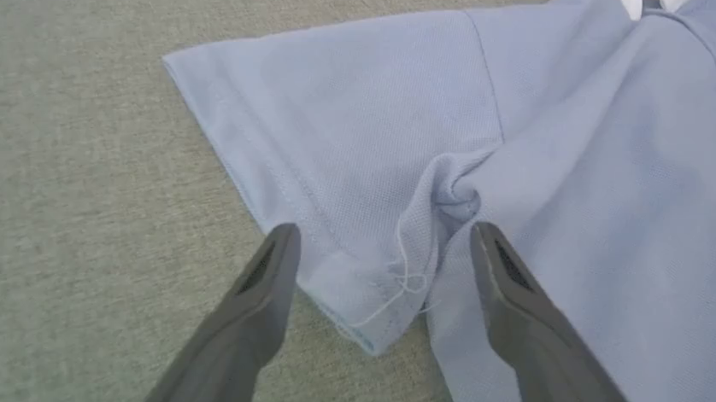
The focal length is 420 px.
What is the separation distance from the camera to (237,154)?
155mm

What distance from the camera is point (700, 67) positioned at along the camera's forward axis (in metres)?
0.199

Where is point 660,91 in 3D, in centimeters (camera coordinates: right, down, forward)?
(14.8, -5.3, 18.9)

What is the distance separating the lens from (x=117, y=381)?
122 millimetres

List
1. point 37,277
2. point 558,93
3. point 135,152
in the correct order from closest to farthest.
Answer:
point 37,277, point 135,152, point 558,93

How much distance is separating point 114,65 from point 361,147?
10.5 cm

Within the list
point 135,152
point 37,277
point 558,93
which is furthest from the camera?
point 558,93

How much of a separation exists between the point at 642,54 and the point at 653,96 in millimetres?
23

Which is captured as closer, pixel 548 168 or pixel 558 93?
pixel 548 168

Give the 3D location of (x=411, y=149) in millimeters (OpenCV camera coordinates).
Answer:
(20, -20, 161)

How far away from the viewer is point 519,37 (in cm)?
18.4

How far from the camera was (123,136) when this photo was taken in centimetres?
15.7

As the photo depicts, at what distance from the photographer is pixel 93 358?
12.4cm

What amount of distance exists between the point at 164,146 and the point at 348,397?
10.5 cm

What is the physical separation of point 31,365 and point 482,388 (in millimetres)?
124

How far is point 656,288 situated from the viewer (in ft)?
0.506

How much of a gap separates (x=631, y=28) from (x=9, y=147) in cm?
27.6

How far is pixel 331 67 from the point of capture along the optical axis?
17.2 cm

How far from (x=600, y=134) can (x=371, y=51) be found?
0.350 ft

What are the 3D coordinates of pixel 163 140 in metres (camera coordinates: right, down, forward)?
(-0.070, -0.022, 0.158)

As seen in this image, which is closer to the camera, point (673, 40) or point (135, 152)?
point (135, 152)

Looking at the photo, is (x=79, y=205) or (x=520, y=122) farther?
(x=520, y=122)

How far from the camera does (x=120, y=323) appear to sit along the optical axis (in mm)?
128
